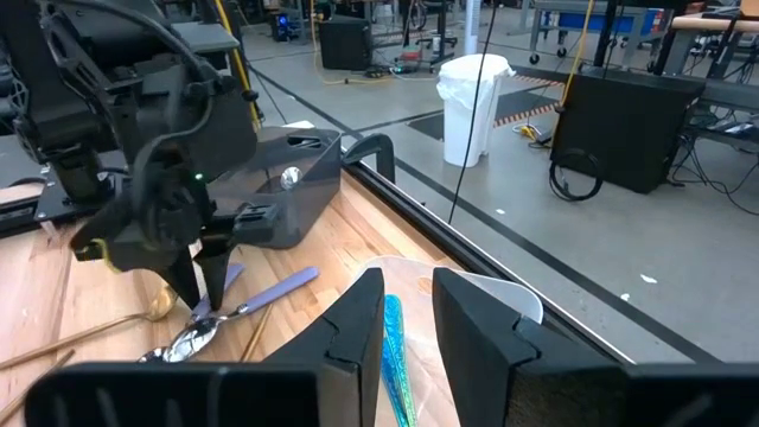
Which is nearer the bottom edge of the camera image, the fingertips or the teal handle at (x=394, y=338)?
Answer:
The teal handle at (x=394, y=338) is closer to the bottom edge than the fingertips.
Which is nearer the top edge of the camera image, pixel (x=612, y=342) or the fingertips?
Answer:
The fingertips are nearer the top of the camera image than pixel (x=612, y=342).
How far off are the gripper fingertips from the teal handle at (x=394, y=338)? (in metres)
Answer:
Close to 0.208 m.
